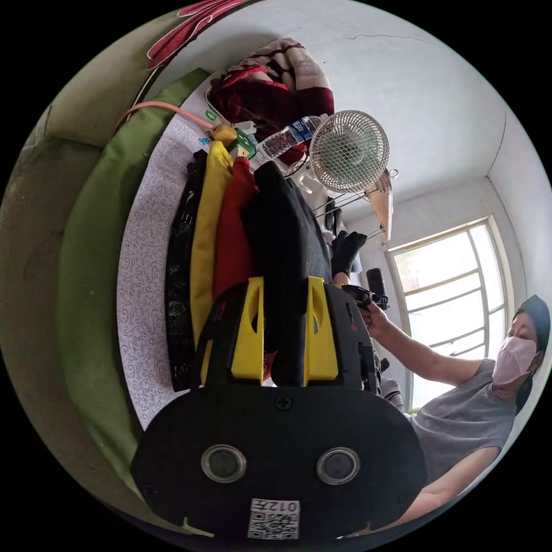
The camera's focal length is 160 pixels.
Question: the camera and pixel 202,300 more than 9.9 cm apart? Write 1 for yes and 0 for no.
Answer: 1

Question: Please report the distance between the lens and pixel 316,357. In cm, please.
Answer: ~6.8 cm

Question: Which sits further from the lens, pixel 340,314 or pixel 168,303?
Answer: Pixel 168,303

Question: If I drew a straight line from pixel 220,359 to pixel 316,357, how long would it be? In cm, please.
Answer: ~4.4 cm

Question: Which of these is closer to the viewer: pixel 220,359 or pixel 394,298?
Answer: Pixel 220,359

